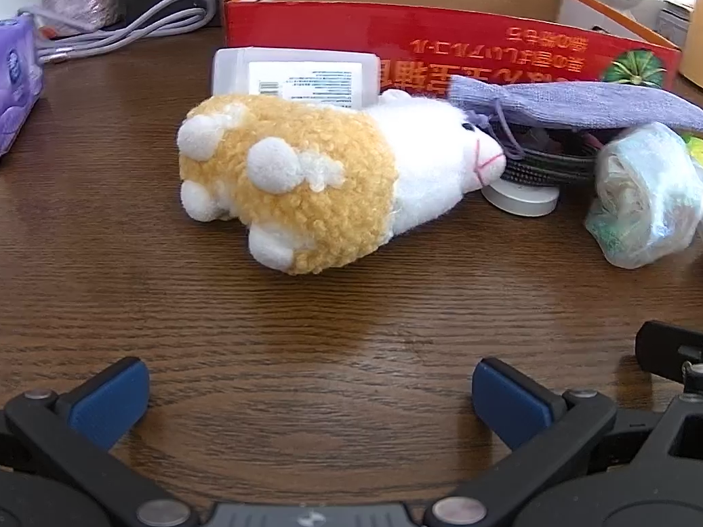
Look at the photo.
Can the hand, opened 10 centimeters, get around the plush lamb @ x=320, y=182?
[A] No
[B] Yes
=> [B]
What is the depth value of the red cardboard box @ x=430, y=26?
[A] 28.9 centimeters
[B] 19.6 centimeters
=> [A]
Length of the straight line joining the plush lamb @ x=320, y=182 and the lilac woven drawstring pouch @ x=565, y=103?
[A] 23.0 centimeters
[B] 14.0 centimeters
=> [B]
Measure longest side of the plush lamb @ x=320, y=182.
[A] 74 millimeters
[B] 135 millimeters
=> [B]
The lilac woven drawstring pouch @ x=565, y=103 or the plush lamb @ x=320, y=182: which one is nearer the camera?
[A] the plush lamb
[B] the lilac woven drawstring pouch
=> [A]
